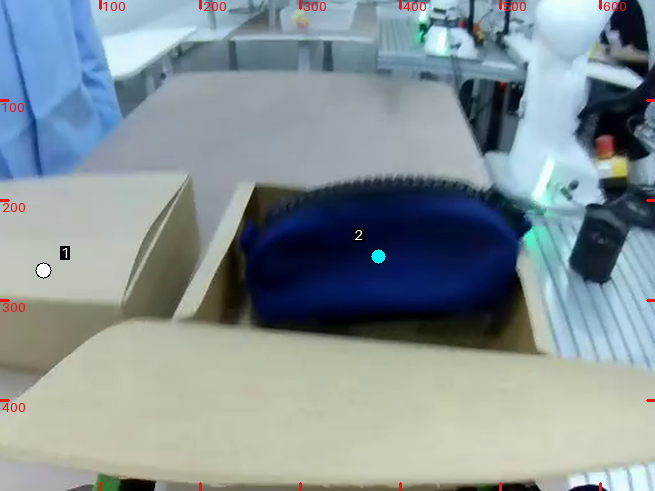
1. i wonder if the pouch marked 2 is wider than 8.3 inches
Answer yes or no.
No.
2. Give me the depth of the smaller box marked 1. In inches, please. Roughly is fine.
13
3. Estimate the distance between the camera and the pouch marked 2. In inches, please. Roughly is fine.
14
